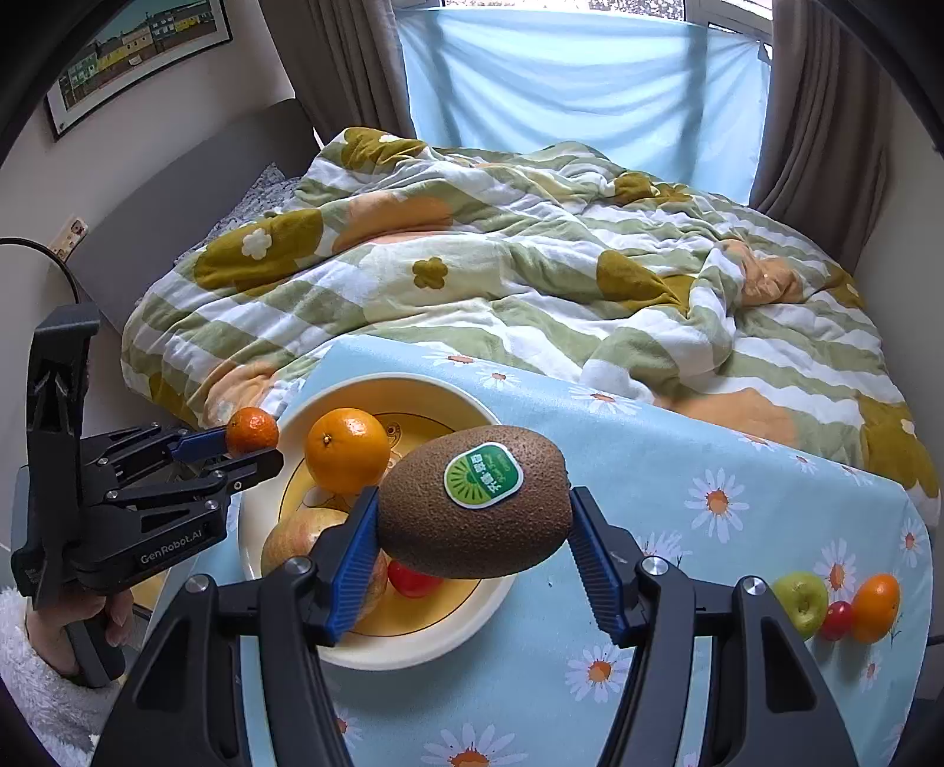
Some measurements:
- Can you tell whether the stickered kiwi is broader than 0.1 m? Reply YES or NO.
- NO
